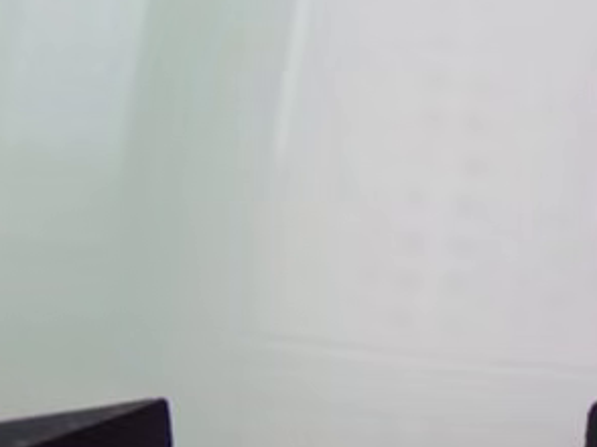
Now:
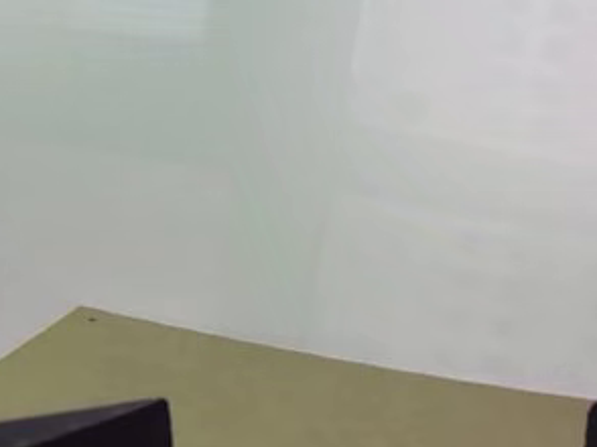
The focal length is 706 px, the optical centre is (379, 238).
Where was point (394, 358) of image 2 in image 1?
out of view
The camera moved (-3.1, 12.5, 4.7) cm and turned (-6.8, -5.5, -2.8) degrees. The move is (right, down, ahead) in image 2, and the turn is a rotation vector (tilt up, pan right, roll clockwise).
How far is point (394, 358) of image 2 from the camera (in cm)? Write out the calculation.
In image 1: out of view, so can't triangulate
Estimated depth ≈ 58.2 cm
